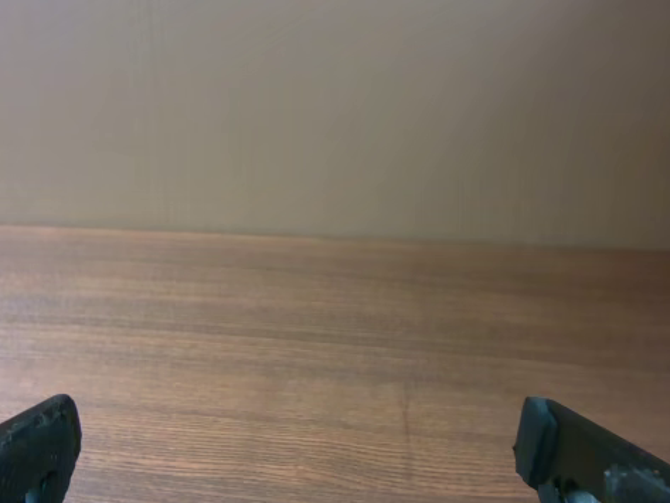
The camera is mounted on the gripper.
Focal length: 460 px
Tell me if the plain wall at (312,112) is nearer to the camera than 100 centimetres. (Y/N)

Y

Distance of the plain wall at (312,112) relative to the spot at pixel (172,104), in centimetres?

17.6 centimetres

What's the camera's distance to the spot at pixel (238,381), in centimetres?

36.8 centimetres

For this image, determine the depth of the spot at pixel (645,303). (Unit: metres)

0.511 metres

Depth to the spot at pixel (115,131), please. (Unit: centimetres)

57.6 centimetres

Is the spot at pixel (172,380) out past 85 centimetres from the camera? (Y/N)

N

